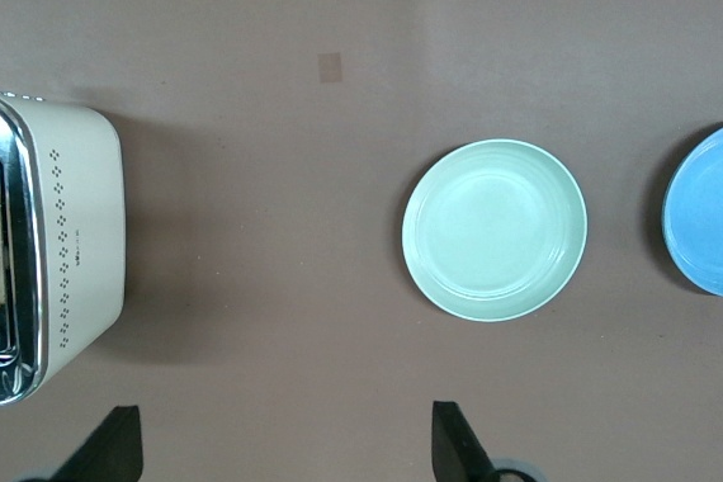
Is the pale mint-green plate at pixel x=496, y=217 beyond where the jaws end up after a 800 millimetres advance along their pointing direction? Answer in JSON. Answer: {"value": false}
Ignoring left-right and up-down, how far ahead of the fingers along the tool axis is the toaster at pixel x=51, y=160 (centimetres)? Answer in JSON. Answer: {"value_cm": 22.6}
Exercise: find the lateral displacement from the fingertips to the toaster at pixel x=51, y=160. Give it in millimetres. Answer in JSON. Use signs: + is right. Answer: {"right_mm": -201}
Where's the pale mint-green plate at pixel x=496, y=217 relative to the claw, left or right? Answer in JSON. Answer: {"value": "right"}
